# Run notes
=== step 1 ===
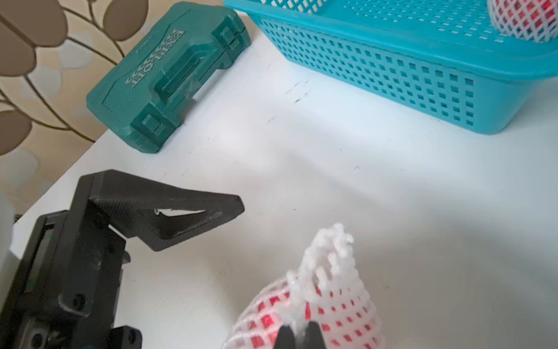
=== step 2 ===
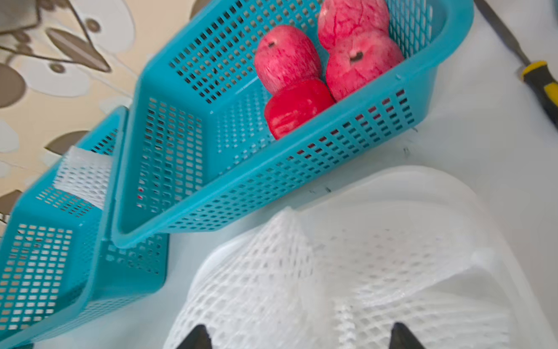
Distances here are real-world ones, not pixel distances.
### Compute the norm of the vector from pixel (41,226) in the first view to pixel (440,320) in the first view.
Around 250 millimeters, point to point.

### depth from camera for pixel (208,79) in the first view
Depth: 464 millimeters.

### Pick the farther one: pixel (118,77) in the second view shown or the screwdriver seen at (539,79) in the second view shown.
I think pixel (118,77) in the second view shown.

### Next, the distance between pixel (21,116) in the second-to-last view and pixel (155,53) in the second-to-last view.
approx 266 millimeters

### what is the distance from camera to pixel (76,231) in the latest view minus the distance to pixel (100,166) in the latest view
By about 204 millimeters.

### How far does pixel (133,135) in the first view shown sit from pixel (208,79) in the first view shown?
Around 143 millimeters, point to point.

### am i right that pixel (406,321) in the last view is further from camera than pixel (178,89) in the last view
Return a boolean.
False

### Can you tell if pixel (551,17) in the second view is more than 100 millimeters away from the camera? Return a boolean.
True

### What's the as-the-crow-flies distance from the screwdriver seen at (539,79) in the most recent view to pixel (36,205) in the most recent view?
They're about 743 millimeters apart.

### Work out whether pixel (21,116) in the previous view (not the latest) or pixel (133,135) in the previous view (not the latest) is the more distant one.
Pixel (21,116) in the previous view (not the latest) is the farther one.

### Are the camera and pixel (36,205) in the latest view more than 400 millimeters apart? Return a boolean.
True

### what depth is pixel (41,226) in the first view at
Somewhere near 164 millimeters.

